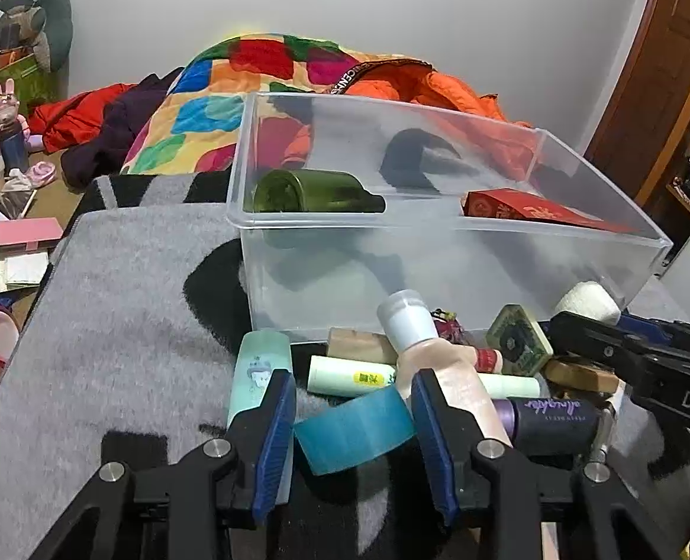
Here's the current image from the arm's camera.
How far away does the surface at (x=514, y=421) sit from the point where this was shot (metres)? 0.12 m from the camera.
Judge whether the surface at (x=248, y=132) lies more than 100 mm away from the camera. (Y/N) Y
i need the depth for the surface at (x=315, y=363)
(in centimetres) It's 14 cm away.
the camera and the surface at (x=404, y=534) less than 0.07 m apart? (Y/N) N
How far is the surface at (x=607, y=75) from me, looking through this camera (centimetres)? 164 cm from the camera.
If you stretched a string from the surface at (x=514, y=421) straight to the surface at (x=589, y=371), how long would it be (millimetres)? Somewhere around 65 mm.
